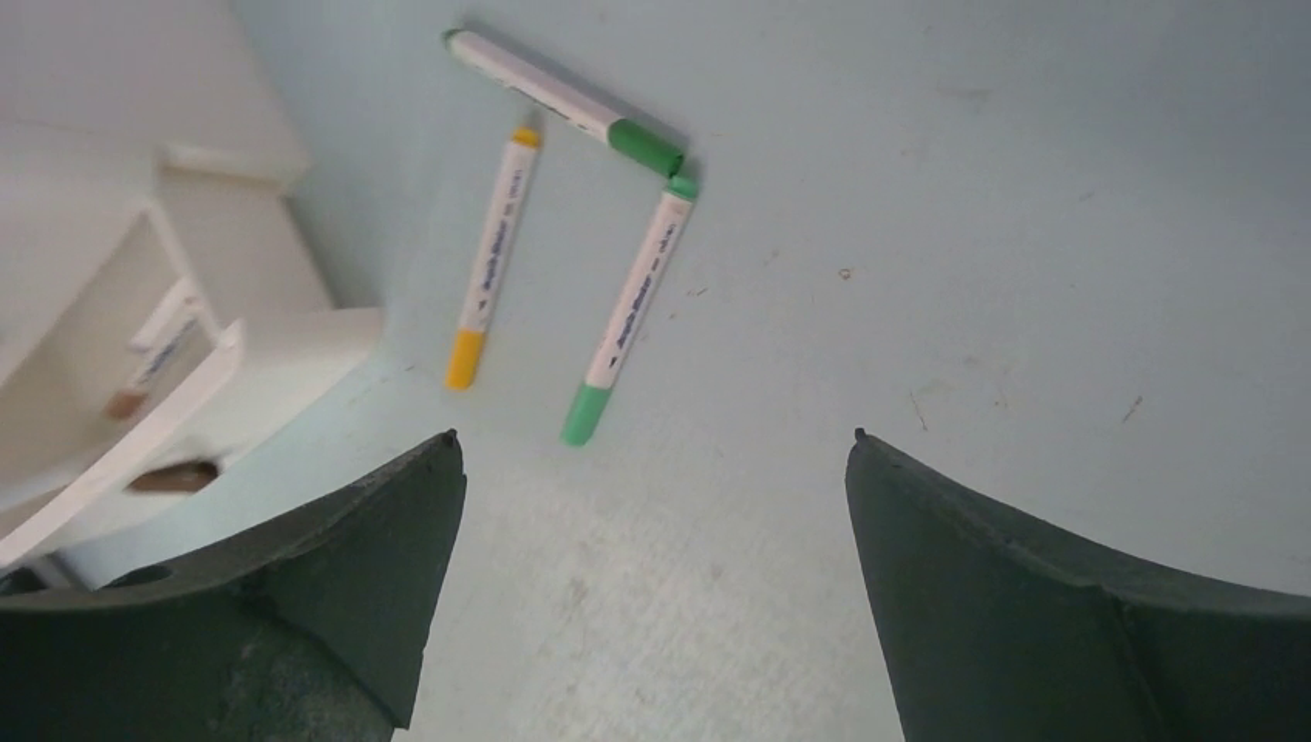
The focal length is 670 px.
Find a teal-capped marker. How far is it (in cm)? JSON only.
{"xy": [681, 192], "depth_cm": 26.0}
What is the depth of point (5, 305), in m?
0.284
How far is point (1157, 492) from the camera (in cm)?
22.0
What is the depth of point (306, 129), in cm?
33.7
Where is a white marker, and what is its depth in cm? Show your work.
Position in the image: (521, 150)
Edges: (454, 389), (527, 127)
Size in the image = sqrt((527 - 454)^2 + (389 - 127)^2) = 272 px
True size ≈ 12.4 cm
Distance from the camera = focal length * true size / size in the image = 670 * 12.4 / 272 = 30.5 cm
